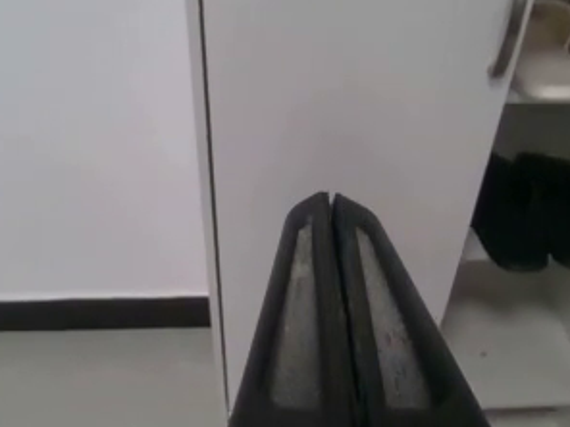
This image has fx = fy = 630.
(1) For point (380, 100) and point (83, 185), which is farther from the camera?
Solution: point (83, 185)
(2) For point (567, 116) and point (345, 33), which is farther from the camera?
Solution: point (567, 116)
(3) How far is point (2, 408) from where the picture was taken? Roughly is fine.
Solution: ~1.03m
